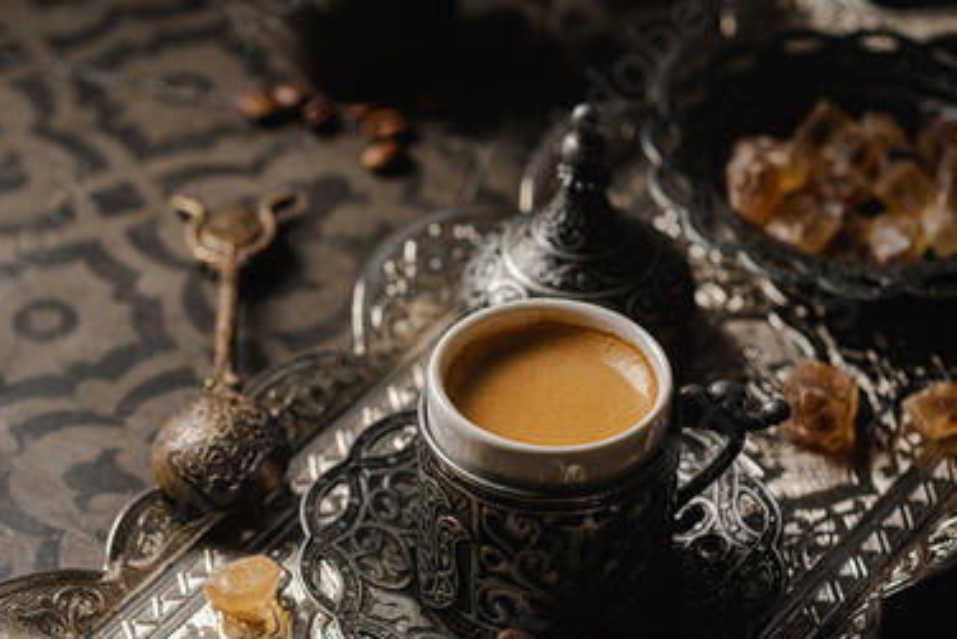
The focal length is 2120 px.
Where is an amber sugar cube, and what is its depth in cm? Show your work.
Position in the image: (820, 408)
Endpoints: (808, 362), (833, 454)
Apparent size = sqrt((833 - 808)^2 + (454 - 362)^2) = 95 px
Actual size: about 2.6 cm
Depth = focal length * actual size / apparent size = 2120 * 2.6 / 95 = 58.0 cm
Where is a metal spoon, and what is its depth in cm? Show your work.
Position in the image: (222, 416)
Endpoints: (217, 510), (232, 204)
Apparent size = sqrt((232 - 217)^2 + (510 - 204)^2) = 306 px
Actual size: about 8.0 cm
Depth = focal length * actual size / apparent size = 2120 * 8.0 / 306 = 55.4 cm
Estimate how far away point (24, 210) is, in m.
0.68
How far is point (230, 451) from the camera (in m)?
0.55
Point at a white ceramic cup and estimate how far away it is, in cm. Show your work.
Position in the image: (530, 456)
Endpoints: (423, 400), (670, 411)
Apparent size = sqrt((670 - 423)^2 + (411 - 400)^2) = 247 px
Actual size: about 5.6 cm
Depth = focal length * actual size / apparent size = 2120 * 5.6 / 247 = 48.1 cm
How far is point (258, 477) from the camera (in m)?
0.55
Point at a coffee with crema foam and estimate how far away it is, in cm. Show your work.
Position in the image: (551, 383)
Endpoints: (444, 380), (657, 388)
Apparent size = sqrt((657 - 444)^2 + (388 - 380)^2) = 213 px
Actual size: about 5.1 cm
Depth = focal length * actual size / apparent size = 2120 * 5.1 / 213 = 50.8 cm
